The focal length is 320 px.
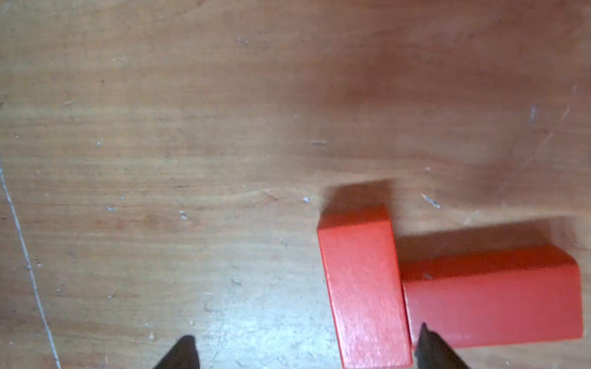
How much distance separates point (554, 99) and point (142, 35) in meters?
0.173

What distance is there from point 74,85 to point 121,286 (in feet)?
0.318

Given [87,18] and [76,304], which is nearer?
[87,18]

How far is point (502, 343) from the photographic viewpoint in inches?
4.87

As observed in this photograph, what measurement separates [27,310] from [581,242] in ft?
0.917

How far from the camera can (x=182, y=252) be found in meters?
0.164

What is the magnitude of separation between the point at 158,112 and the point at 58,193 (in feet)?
0.236

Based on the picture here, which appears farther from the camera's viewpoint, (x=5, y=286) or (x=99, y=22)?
(x=5, y=286)

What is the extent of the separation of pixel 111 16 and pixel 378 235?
0.487ft

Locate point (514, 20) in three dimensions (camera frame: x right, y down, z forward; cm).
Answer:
(8.2, -5.7, 11.4)

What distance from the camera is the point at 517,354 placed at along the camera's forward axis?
14.0 centimetres

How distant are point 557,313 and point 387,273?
6.3 cm

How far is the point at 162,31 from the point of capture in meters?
0.143

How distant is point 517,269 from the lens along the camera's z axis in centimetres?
11.7

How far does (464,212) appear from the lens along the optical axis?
132 millimetres

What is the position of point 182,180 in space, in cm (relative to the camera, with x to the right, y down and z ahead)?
(-5.3, -0.2, 15.6)

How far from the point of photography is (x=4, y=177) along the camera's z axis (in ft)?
0.583

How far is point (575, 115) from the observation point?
116 mm

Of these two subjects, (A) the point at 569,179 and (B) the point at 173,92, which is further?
(B) the point at 173,92

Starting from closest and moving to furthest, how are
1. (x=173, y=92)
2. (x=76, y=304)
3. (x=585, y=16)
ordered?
(x=585, y=16) → (x=173, y=92) → (x=76, y=304)

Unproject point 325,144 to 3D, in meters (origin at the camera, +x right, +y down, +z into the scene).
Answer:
(0.013, -0.016, 0.138)

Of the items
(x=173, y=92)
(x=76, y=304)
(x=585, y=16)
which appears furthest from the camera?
(x=76, y=304)

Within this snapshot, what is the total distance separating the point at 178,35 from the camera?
0.142 metres
